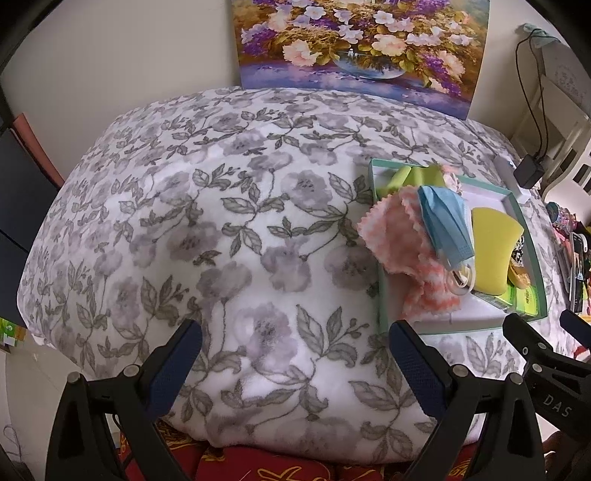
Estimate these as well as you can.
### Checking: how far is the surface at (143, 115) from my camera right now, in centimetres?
That's 50.5 cm.

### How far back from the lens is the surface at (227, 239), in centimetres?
It's 28.0 cm away.

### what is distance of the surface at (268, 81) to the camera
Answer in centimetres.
The surface at (268, 81) sits about 47.7 cm away.

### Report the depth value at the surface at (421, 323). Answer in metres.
Depth: 0.217 m.

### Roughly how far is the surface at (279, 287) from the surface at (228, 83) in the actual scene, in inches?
Roughly 23.4 in.

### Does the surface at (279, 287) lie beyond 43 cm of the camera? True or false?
False

